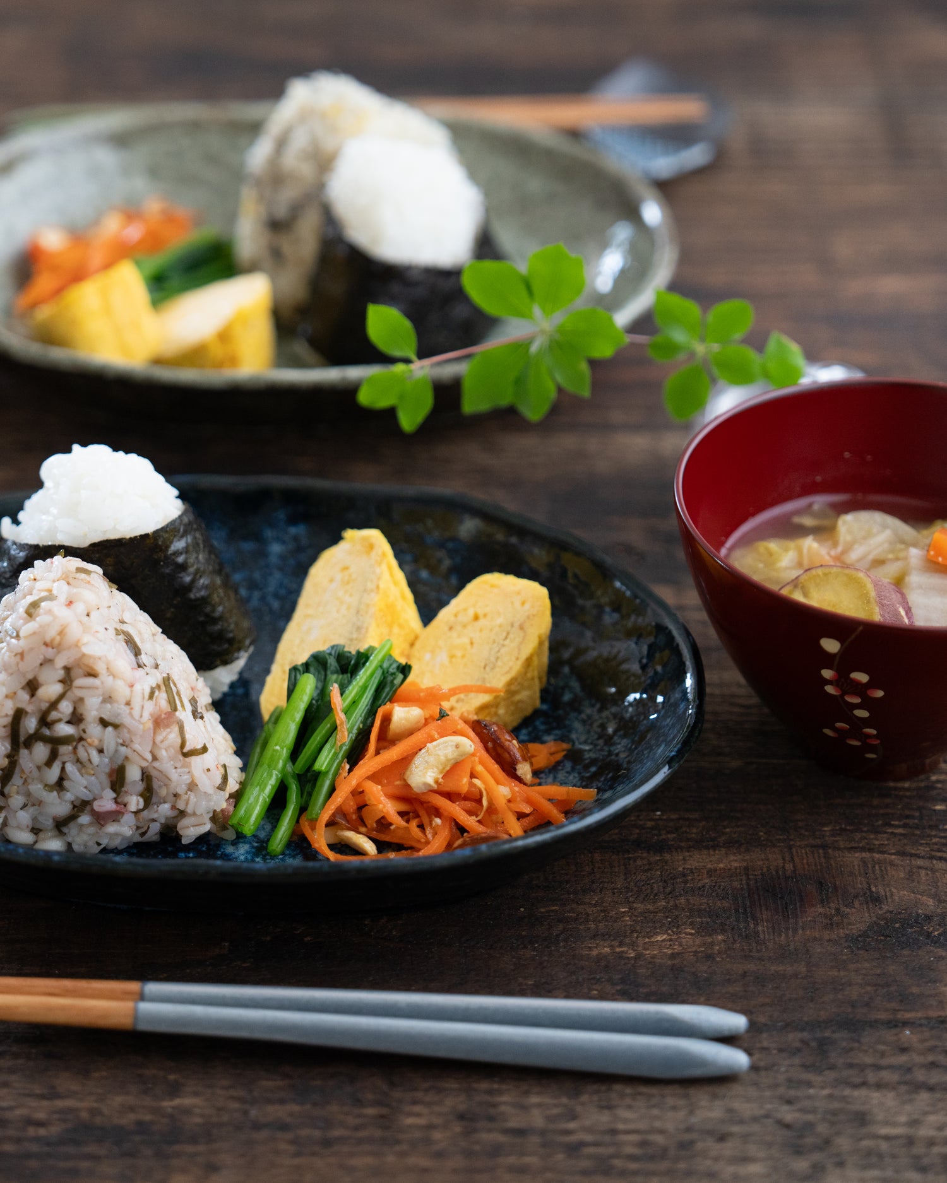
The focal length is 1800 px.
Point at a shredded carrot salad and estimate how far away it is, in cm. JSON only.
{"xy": [443, 804], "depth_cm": 52.1}
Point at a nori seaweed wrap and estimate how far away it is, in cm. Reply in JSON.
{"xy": [394, 290], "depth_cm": 75.1}
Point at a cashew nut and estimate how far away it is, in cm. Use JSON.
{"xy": [437, 761], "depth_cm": 52.5}
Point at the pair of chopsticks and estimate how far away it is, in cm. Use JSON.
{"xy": [573, 109], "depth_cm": 99.9}
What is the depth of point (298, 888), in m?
0.484
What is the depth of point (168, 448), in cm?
72.5
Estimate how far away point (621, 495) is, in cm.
70.7
